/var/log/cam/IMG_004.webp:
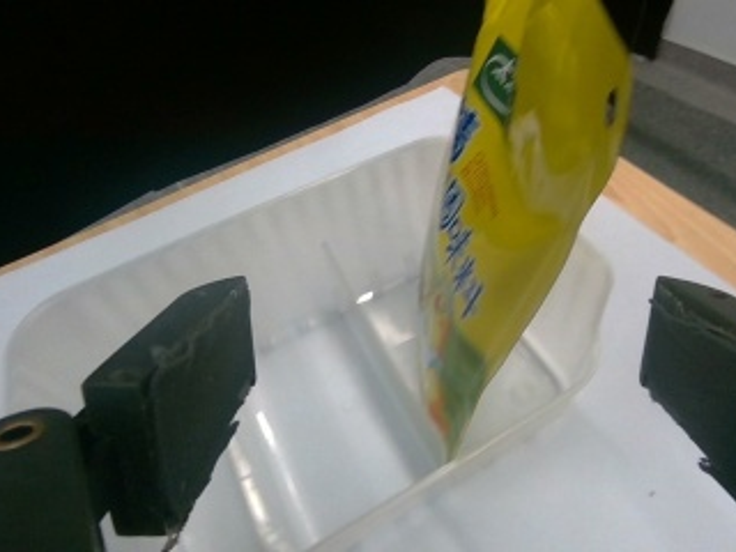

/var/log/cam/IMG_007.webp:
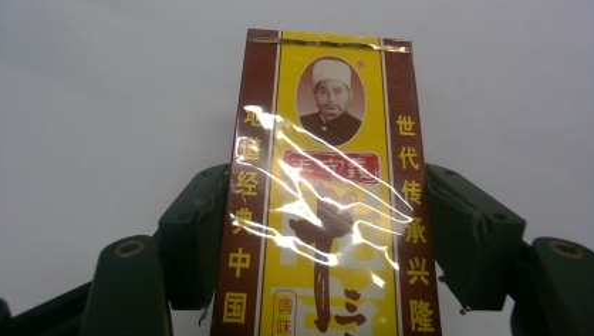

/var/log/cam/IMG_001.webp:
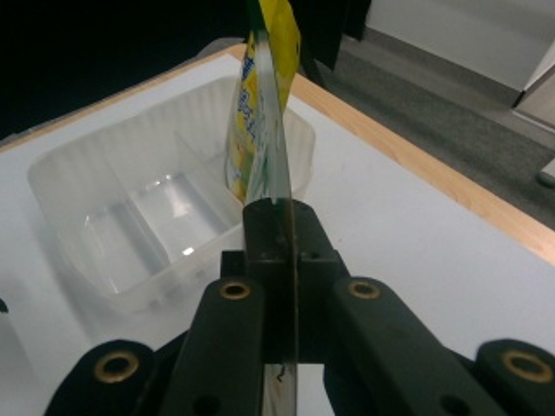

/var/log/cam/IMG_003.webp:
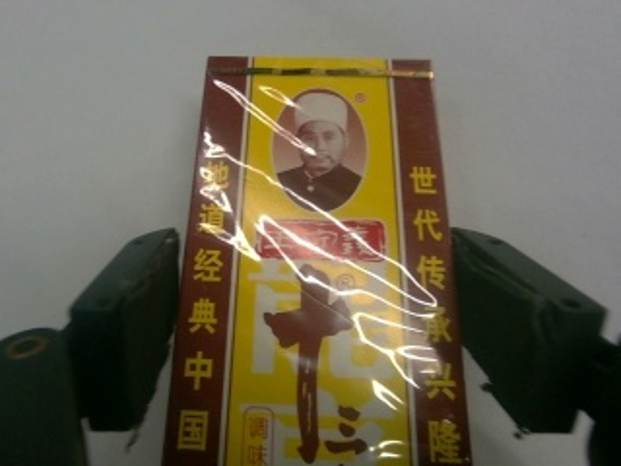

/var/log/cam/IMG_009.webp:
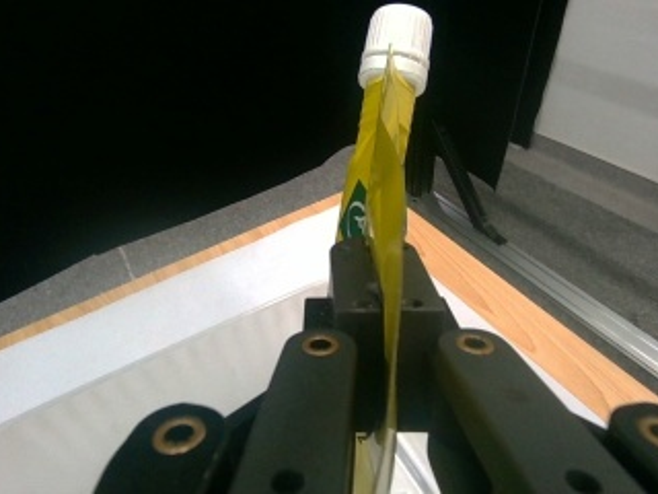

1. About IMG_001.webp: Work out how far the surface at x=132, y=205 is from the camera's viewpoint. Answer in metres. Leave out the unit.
0.379
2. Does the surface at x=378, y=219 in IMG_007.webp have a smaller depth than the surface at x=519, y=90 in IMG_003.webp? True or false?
true
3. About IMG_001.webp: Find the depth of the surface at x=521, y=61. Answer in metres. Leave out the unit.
1.485
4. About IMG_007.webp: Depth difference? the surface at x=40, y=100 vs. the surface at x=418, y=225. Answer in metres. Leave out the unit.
0.085
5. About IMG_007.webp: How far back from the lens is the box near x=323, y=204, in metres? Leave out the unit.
0.080
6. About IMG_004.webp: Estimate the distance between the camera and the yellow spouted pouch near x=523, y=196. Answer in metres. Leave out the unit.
0.129
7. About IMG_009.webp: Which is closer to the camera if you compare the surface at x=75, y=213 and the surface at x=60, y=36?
surface at x=60, y=36
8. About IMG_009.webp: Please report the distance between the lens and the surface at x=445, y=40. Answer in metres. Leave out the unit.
1.262
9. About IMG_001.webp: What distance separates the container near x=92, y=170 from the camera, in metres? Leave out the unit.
0.354
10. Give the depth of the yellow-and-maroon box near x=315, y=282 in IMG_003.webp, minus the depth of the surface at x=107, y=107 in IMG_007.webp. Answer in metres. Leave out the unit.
-0.085
